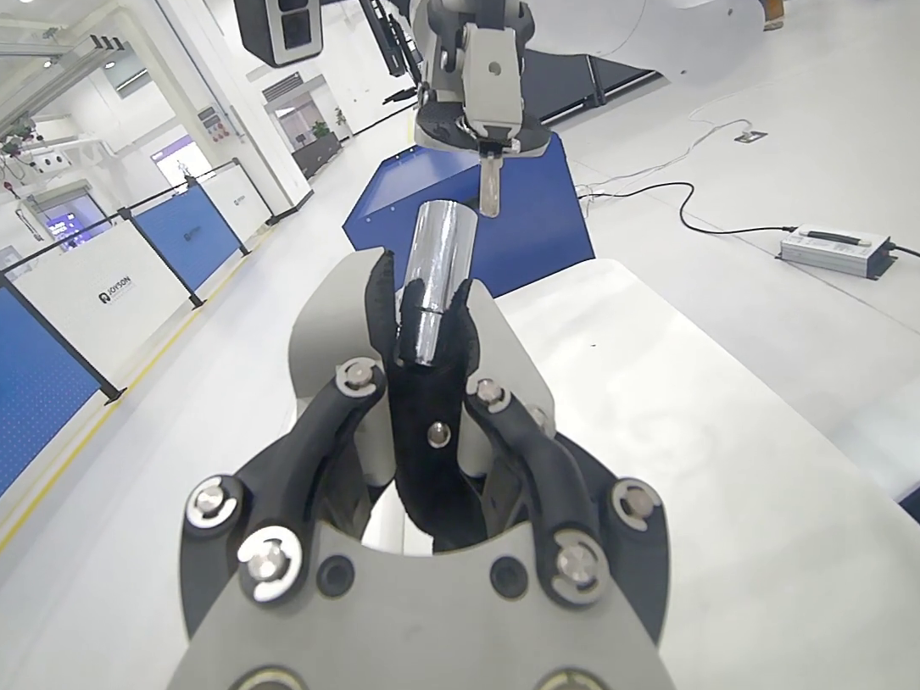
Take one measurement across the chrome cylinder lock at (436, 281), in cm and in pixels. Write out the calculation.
True size ~ 1.7 cm
Edges: (405, 275), (459, 286)
Apparent size = sqrt((459 - 405)**2 + (286 - 275)**2) = 55 px
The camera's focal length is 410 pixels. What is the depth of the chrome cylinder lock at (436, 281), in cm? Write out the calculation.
Distance from the camera = focal length * true size / apparent size = 410 * 1.7 / 55 = 12.7 cm
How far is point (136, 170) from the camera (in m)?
5.838
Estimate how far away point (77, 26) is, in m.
4.729
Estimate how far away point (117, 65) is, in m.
5.329
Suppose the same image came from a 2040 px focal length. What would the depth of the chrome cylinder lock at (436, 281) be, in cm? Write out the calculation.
Distance from the camera = focal length * true size / apparent size = 2040 * 1.7 / 55 = 63.1 cm
